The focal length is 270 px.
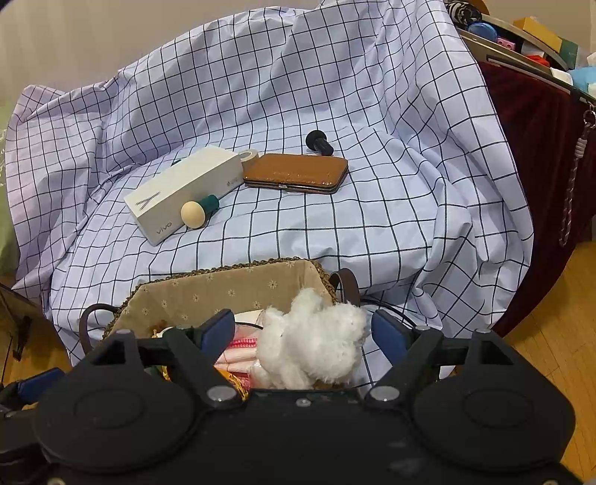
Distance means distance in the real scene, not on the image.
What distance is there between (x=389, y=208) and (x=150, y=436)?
347mm

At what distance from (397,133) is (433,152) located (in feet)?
0.337

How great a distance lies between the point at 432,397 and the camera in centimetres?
5.1

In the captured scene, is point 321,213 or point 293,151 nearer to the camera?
point 321,213

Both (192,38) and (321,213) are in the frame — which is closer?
(321,213)

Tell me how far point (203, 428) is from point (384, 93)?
0.547 metres

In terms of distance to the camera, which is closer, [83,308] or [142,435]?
[142,435]

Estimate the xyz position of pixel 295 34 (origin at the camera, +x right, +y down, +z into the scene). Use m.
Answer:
(-0.019, -0.414, 0.433)

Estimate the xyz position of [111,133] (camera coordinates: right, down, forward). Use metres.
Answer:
(-0.459, -0.265, 0.505)

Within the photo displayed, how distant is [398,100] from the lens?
1.349ft

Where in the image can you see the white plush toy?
(311, 349)

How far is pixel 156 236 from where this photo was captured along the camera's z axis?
1.156 feet

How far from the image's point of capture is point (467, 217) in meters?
0.282

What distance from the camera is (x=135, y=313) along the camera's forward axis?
0.905ft

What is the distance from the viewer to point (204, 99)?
0.529 metres

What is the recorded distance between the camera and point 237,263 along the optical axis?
31.8 cm

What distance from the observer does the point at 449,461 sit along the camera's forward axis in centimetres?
3.3

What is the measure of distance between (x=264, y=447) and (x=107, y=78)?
770mm
